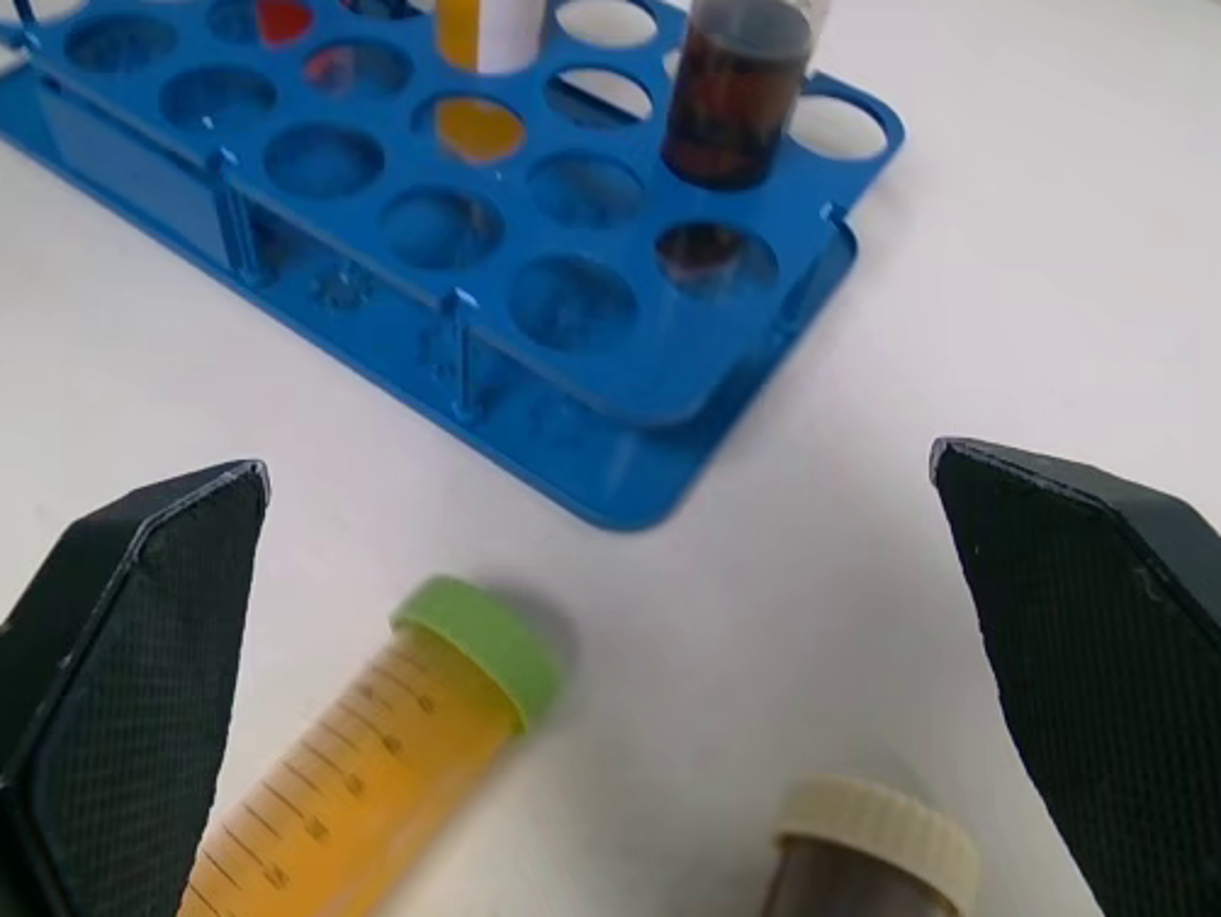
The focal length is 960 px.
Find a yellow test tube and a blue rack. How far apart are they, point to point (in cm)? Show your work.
Yellow test tube: at (336, 823), depth ≈ 15.6 cm
Blue rack: at (514, 295), depth ≈ 20.0 cm
Difference in the image plane ≈ 9.6 cm
Depth difference = 20.0 - 15.6 = 4.4 cm
Total distance = √(difference in the image plane² + depth difference²) = √(9.6² + 4.4²) = 10.6 cm
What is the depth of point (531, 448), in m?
0.22
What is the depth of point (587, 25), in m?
0.30
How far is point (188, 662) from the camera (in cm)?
7.8
